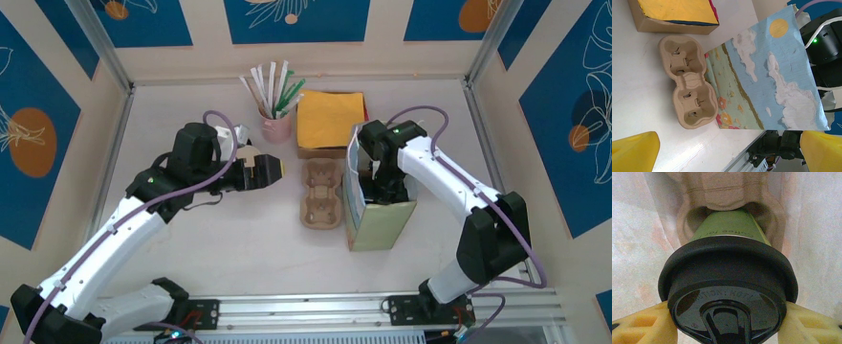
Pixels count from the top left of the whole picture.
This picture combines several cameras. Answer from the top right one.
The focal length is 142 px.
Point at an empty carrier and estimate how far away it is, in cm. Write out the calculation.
Position in the image: (689, 82)
Edge pixels: (677, 36), (702, 126)
Apparent size = √((702 - 677)² + (126 - 36)²) = 93 px
Real size ≈ 20.8 cm
Depth = focal length × real size / apparent size = 142 × 20.8 / 93 = 31.8 cm
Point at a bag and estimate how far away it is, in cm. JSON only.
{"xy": [773, 78], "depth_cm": 24.6}
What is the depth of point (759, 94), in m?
0.273
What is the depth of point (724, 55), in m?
0.311
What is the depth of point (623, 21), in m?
0.291
